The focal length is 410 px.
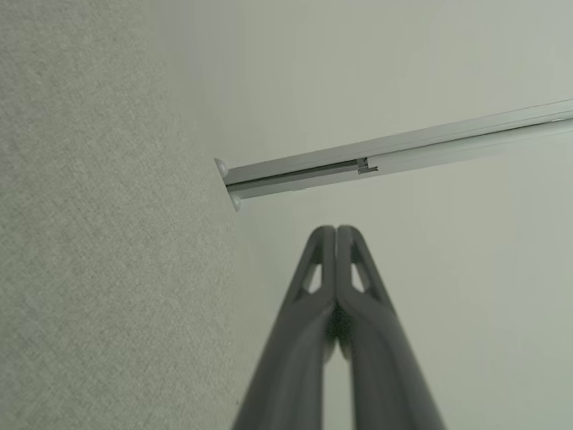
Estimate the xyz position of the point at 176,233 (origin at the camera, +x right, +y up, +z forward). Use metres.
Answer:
(-0.080, -0.013, 0.324)

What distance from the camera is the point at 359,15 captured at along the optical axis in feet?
2.05

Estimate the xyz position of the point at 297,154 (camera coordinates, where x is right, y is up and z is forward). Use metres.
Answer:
(0.021, 0.110, 0.753)

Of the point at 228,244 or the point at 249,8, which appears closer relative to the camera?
the point at 228,244

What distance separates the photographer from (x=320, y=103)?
0.70 meters

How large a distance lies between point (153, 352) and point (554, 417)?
109.8cm

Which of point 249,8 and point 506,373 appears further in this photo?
point 506,373

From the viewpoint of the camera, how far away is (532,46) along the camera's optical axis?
0.59 metres

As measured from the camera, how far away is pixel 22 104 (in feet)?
0.70

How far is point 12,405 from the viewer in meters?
0.18

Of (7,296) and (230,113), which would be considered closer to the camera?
(7,296)

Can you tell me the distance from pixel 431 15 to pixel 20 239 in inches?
24.08

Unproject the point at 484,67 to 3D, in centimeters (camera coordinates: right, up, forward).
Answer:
(31.4, 23.5, 61.9)

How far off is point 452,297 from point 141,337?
0.72 meters

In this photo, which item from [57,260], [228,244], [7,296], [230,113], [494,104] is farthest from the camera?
[230,113]

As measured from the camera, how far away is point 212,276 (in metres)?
0.36

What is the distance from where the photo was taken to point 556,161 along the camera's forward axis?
664 millimetres

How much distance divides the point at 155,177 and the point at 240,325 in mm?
160

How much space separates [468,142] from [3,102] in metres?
0.65

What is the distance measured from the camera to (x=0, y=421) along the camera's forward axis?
0.571ft

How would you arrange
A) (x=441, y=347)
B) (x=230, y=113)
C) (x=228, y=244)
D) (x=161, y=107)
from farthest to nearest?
(x=441, y=347), (x=230, y=113), (x=228, y=244), (x=161, y=107)

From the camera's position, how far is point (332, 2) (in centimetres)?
62.4

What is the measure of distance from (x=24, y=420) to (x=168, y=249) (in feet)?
0.47
